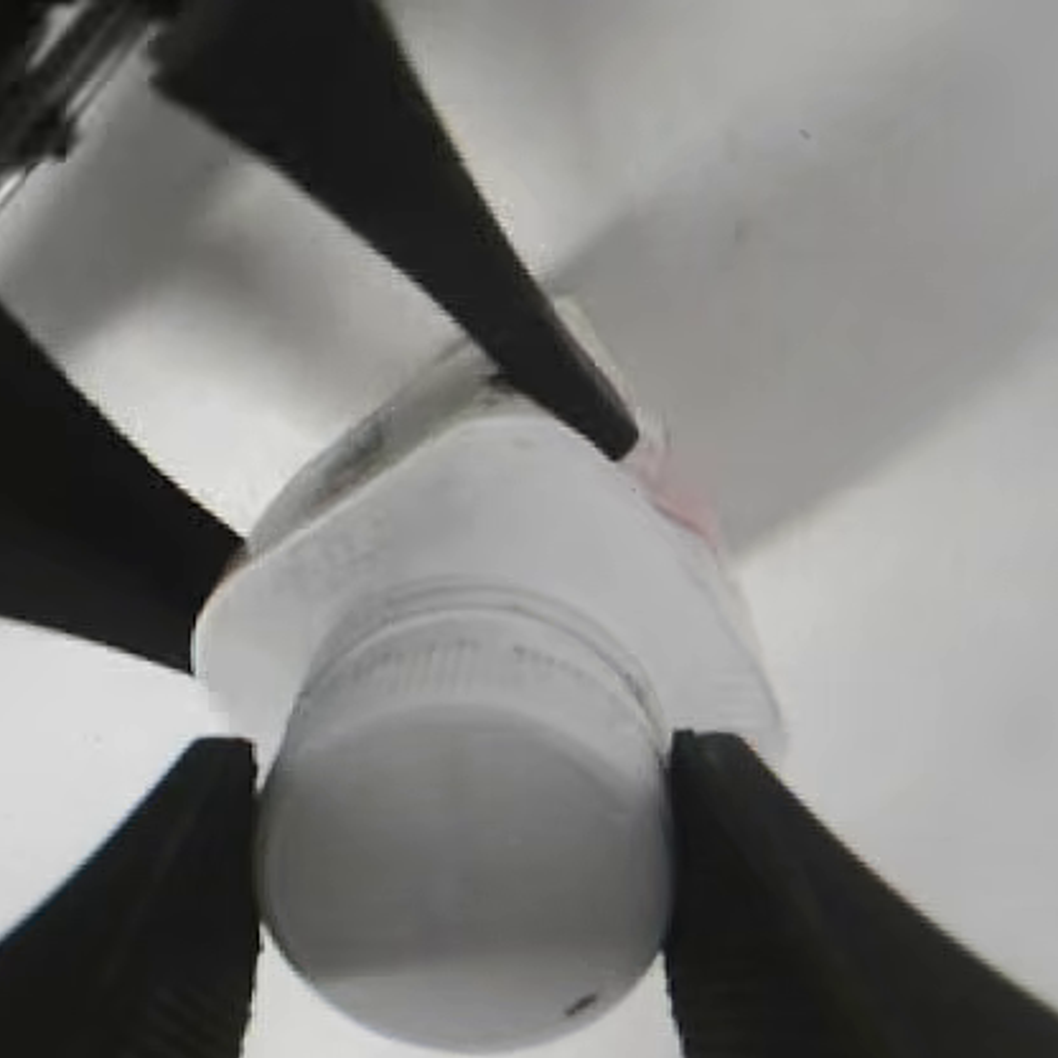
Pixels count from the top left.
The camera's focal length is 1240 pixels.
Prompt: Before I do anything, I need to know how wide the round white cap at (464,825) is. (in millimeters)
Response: I'd estimate 36 mm.

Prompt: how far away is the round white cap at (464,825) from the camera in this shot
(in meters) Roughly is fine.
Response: It's about 0.11 m away.

